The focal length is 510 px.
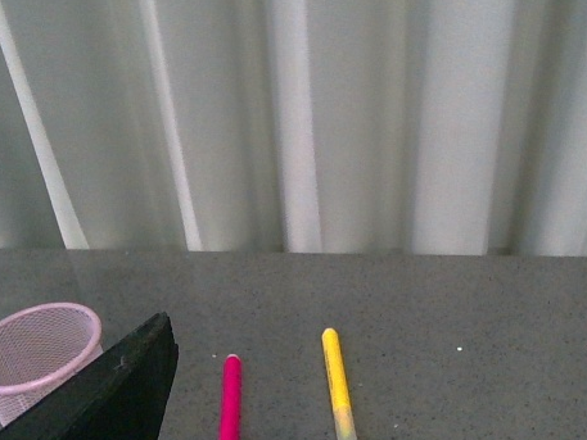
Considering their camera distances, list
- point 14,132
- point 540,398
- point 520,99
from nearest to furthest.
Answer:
point 540,398, point 520,99, point 14,132

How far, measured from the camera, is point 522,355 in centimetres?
47.6

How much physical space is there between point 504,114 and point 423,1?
149 mm

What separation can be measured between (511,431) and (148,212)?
0.524 m

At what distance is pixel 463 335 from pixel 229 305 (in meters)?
0.253

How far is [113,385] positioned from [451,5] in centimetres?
50.9

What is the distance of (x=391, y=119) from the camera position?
591 millimetres

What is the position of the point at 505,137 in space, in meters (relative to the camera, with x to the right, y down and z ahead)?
(0.244, -0.095, 0.570)

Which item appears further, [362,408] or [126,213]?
[126,213]

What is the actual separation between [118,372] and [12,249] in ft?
2.333

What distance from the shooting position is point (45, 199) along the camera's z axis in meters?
0.702

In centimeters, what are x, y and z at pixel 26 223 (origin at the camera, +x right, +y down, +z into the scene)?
(-36.6, 0.5, 73.1)

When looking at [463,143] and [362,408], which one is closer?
[362,408]

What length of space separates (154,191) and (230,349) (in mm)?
275

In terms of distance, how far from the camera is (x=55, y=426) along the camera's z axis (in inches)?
2.80

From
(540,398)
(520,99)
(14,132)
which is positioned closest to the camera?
(540,398)

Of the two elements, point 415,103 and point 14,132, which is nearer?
point 415,103

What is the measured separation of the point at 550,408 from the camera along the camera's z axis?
42.1 cm

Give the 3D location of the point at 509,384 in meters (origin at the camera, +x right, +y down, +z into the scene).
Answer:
(0.195, 0.149, 0.448)

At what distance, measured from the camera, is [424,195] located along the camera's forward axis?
2.032 ft

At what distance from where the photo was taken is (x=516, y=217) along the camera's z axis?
0.654 metres

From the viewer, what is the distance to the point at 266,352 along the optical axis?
50.8 cm

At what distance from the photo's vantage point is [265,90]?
0.596 metres
